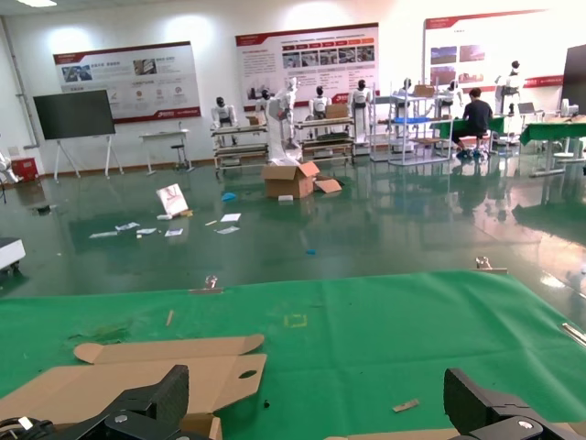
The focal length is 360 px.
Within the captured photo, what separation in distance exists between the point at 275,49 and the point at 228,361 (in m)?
7.431

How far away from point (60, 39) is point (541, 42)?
342.87 inches

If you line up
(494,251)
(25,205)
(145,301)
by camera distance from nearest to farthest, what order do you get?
(145,301)
(494,251)
(25,205)

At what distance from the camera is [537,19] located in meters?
6.350

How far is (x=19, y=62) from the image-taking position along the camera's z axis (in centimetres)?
641.1

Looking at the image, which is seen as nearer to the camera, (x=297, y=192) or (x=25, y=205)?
(x=297, y=192)

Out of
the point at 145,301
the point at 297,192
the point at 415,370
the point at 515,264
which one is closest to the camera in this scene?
the point at 415,370

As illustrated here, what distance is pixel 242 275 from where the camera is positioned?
2.665m

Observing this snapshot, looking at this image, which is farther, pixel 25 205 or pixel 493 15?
pixel 493 15

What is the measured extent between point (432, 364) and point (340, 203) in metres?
3.905

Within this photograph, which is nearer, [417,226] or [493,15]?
[417,226]

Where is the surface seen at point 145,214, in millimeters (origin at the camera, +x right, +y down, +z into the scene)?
(-1792, -88, 4279)

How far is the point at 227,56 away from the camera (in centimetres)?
693.6

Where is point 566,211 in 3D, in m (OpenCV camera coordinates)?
(2.807, -0.114, 3.670)

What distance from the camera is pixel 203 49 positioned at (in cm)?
683.5

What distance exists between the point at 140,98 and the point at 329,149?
147.65 inches

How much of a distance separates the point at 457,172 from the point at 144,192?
4861 mm

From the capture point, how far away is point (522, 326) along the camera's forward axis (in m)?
0.557

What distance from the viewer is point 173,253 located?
3124mm

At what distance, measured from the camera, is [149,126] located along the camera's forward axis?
23.061 feet

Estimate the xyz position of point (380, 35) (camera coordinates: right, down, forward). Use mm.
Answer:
(1624, -3553, 6772)

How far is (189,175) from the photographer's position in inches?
255.46

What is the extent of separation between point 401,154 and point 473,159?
1269mm
